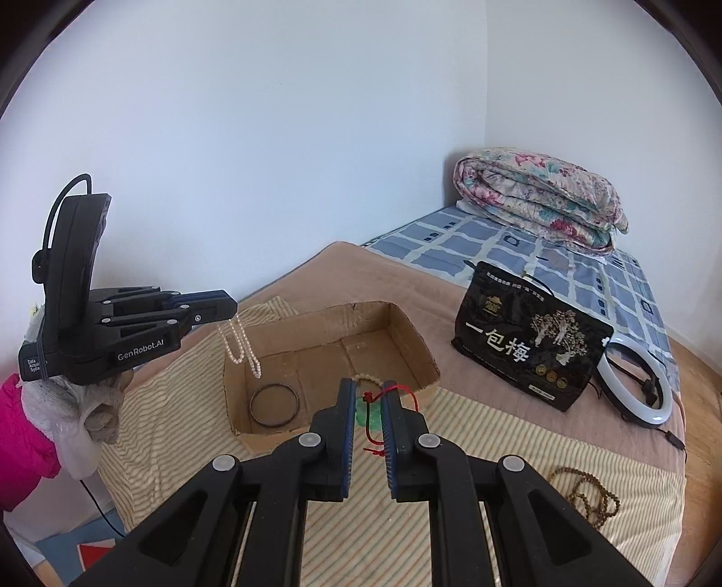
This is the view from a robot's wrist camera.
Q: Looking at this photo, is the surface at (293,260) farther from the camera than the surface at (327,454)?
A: yep
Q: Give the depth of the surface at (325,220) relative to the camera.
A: 66 cm
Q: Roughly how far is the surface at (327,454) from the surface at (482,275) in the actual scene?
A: 38 cm
